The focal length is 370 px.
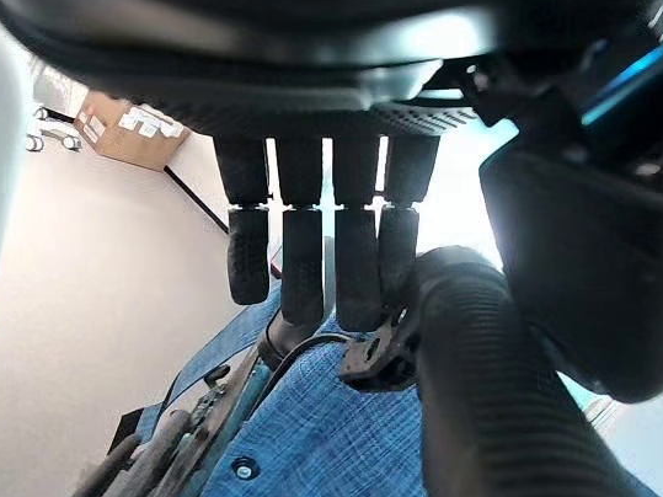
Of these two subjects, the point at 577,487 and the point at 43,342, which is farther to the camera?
the point at 43,342

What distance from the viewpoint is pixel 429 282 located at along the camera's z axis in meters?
0.090

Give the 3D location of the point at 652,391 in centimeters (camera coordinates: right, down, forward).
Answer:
(5.6, 2.5, 6.3)

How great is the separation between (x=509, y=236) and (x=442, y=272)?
0.022m

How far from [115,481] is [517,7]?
251 mm

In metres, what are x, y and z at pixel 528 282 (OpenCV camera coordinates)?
(0.037, 0.006, 0.070)

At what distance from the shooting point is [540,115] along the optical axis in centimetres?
5.9

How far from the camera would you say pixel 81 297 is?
1013 millimetres

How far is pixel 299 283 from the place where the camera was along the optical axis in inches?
5.14

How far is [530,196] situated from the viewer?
0.206 feet

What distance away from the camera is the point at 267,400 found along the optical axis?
21.6cm

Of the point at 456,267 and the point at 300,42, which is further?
the point at 456,267

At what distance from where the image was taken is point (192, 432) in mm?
216

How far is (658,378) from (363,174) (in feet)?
0.279

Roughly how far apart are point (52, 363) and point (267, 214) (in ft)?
3.141

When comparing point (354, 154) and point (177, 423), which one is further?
point (177, 423)

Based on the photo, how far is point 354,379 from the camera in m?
0.123

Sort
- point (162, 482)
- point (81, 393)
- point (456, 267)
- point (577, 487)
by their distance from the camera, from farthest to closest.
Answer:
1. point (81, 393)
2. point (162, 482)
3. point (456, 267)
4. point (577, 487)

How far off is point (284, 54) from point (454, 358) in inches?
2.18

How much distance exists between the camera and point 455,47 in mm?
55

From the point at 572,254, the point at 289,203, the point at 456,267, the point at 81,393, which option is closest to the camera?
the point at 572,254

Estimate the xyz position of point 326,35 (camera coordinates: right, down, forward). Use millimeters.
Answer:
(-1, -29, 52)

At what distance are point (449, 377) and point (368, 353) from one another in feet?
0.203
